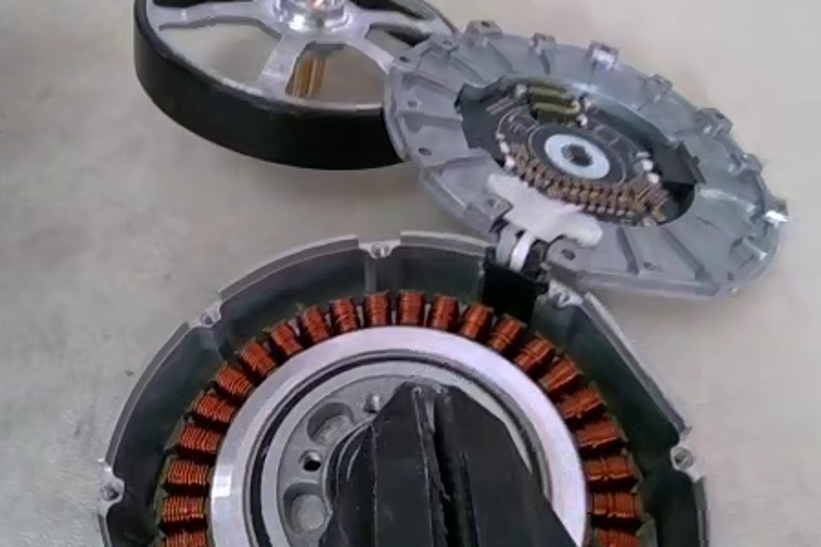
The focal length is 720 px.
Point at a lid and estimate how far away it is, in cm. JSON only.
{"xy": [569, 154], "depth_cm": 16.1}
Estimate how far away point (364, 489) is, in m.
0.076
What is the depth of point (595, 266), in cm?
13.0
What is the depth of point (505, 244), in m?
0.128
